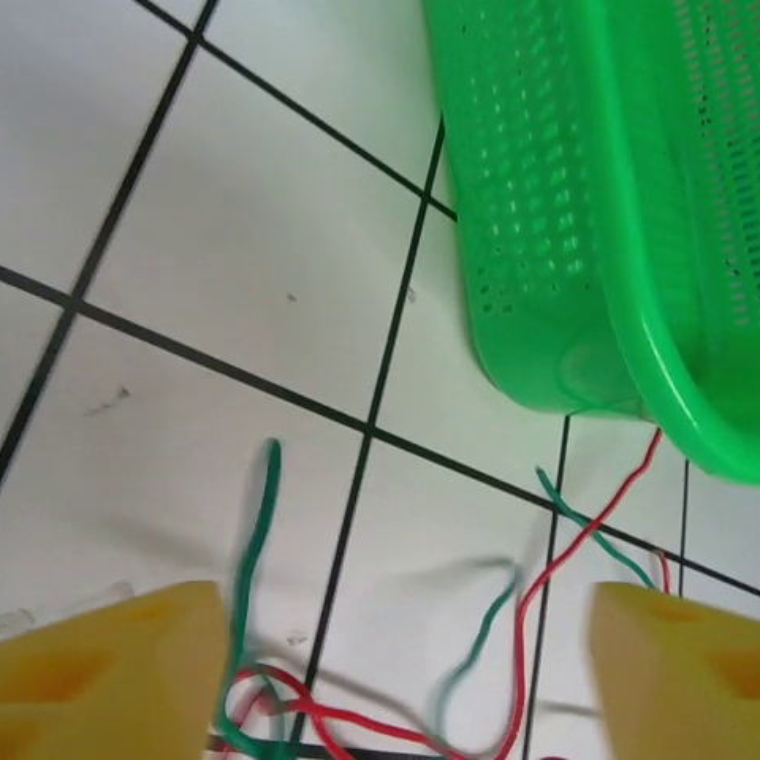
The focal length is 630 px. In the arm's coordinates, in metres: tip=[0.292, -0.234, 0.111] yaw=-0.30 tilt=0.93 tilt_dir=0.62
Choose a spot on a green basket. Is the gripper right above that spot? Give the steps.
Green basket: pixel (680, 186)
Where the gripper would land: (173, 573)
Error right in the picture ≈ 0.278 m
Error up in the picture ≈ 0.211 m
Picture right, in the arm's axes = (cos(yaw), sin(yaw)) = (cos(-0.30), sin(-0.30)) = (0.955, -0.296)
Picture up, in the arm's axes = (-sin(yaw), cos(yaw)) = (0.296, 0.955)
Move = error right * picture right + error up * picture up = 0.278 * (0.955, -0.296) + 0.211 * (0.296, 0.955) = (0.328, 0.119) m
Goal = tip + move = (0.292, -0.234) + (0.328, 0.119) = (0.620, -0.115) m
Length of the move = sqrt(0.328^2 + 0.119^2) = 0.349 m
Lined up (within 0.02 m)? 0.349 >= 0.02, so no
